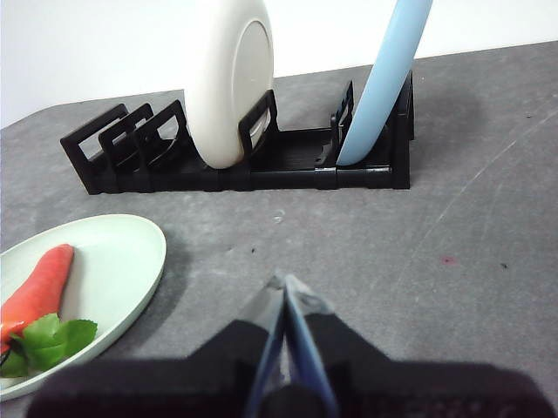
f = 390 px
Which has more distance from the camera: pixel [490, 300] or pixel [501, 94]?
pixel [501, 94]

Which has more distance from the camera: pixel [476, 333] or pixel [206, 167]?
pixel [206, 167]

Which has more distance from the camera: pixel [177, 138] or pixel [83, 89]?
pixel [83, 89]

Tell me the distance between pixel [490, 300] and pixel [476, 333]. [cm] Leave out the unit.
2.9

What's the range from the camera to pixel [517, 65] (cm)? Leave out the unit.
56.7

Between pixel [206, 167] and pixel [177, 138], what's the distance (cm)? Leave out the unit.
9.3

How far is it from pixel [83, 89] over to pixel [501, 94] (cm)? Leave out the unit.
85.6

